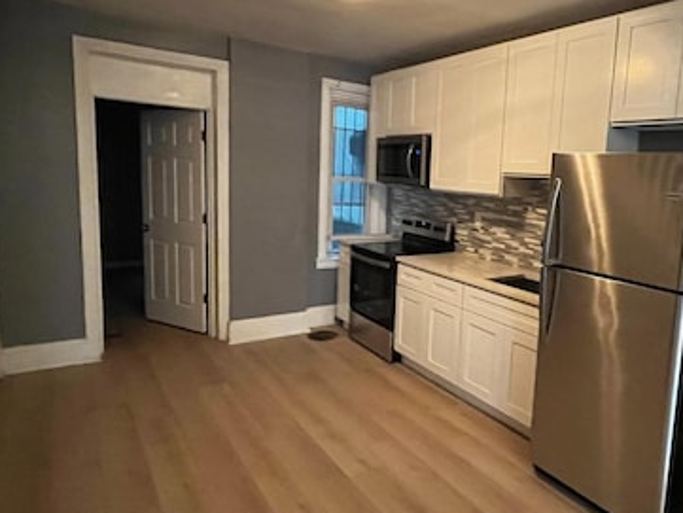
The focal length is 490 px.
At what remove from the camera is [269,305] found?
4590mm

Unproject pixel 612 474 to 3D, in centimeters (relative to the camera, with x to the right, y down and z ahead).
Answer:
(121, 97, 203)

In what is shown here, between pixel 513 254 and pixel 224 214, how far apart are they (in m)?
2.36

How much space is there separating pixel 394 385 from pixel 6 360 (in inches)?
103

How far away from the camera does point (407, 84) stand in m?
3.97

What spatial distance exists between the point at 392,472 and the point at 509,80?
240 centimetres

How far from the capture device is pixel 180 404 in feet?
11.3

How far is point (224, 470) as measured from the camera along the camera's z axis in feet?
8.84

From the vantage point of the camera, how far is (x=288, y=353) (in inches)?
166

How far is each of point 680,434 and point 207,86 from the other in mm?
4005

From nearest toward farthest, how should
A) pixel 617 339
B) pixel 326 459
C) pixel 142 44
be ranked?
pixel 617 339 → pixel 326 459 → pixel 142 44

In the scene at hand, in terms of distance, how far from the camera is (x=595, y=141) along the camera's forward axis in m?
2.45

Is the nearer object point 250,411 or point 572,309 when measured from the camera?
point 572,309

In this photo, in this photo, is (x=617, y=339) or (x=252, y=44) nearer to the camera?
(x=617, y=339)

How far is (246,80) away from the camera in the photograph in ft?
13.8

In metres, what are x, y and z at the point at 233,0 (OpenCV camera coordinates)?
(-0.61, -1.56, 3.16)

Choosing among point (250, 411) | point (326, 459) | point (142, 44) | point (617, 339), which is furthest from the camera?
point (142, 44)

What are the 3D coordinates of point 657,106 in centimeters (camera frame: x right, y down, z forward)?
(155, -74, 213)

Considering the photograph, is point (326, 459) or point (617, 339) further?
point (326, 459)

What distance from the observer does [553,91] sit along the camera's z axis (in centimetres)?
266

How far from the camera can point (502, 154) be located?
3.06 metres

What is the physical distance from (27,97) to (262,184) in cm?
159

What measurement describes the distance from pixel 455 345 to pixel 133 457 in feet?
6.15
